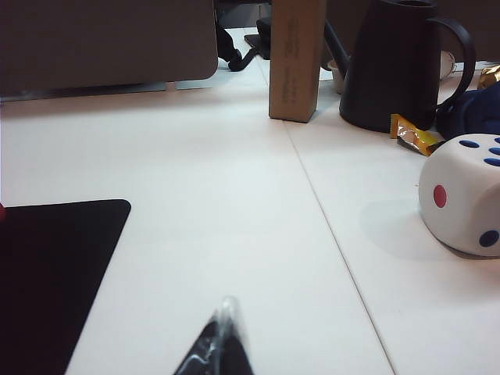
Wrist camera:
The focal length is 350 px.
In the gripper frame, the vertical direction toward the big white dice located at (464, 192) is down.
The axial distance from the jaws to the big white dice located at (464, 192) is 17.8 cm.
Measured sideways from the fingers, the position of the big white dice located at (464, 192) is 17.0 cm to the right.
